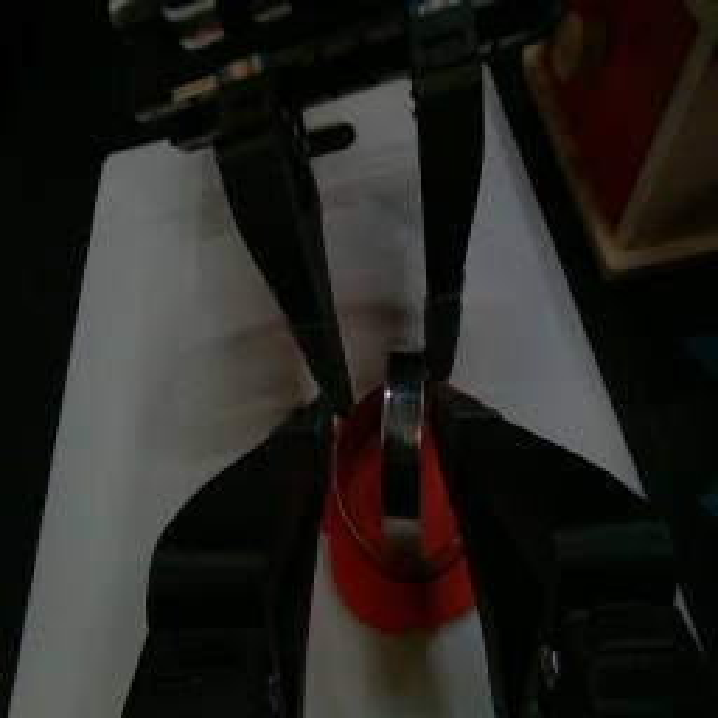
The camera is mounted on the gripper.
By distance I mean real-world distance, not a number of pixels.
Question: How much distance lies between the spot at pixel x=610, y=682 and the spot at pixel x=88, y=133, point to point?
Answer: 386 mm

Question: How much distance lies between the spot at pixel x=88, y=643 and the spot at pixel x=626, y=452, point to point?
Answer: 244 mm

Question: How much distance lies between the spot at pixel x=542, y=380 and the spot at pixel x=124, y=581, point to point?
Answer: 206 mm

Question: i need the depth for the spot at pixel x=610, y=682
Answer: 63 mm

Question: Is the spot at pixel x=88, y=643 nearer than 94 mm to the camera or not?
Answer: nope

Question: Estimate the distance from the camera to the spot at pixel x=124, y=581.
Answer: 196 mm

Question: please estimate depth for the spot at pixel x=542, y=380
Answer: 211 mm

